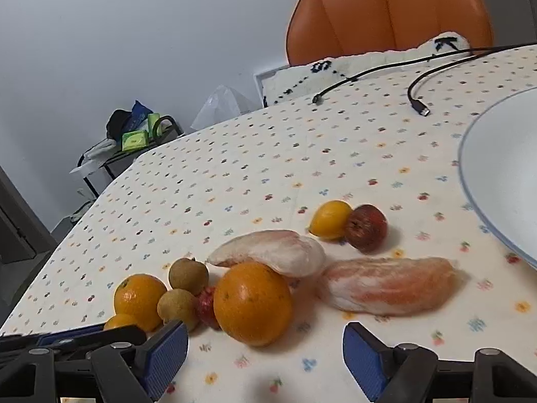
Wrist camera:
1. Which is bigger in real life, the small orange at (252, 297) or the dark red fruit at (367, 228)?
small orange
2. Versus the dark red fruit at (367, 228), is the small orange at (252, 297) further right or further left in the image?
left
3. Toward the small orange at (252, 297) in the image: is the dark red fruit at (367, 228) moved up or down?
down
